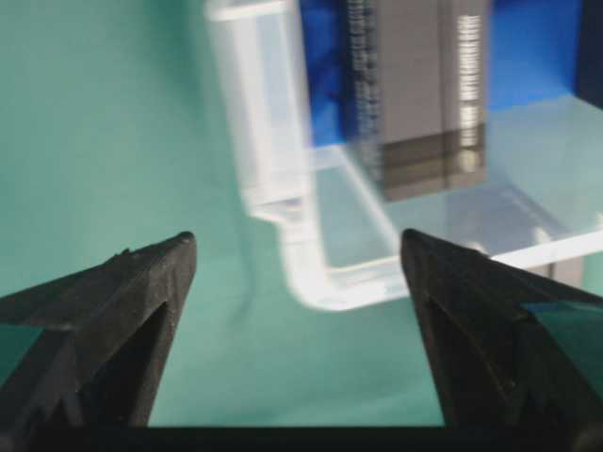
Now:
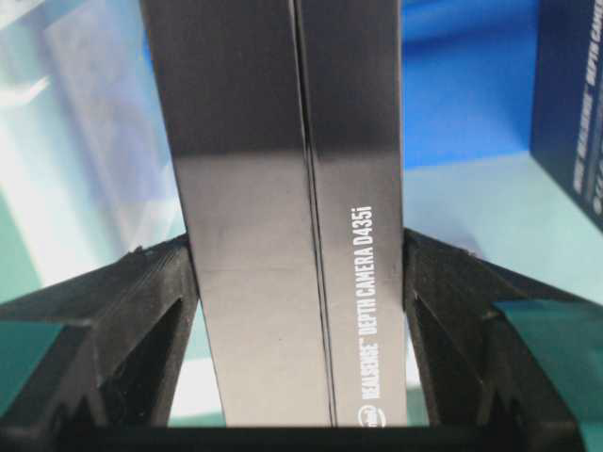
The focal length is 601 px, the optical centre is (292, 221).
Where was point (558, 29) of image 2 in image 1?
out of view
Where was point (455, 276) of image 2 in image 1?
on the gripper
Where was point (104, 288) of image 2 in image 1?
on the gripper
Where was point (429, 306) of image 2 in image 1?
on the gripper
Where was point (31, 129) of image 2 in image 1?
[274, 31]
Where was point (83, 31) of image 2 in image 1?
out of view
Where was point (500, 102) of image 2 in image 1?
[547, 50]
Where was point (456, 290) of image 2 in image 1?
on the gripper
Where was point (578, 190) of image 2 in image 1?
out of view
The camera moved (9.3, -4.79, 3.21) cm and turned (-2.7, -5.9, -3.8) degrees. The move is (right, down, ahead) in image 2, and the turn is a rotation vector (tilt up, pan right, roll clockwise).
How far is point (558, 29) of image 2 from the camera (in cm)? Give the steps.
Same point in image 1: out of view, so can't triangulate
Depth by eye ≈ 27.2 cm
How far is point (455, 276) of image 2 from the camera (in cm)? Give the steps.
Same point in image 1: it moves with the camera, so can't triangulate
Depth by eye ≈ 11.9 cm
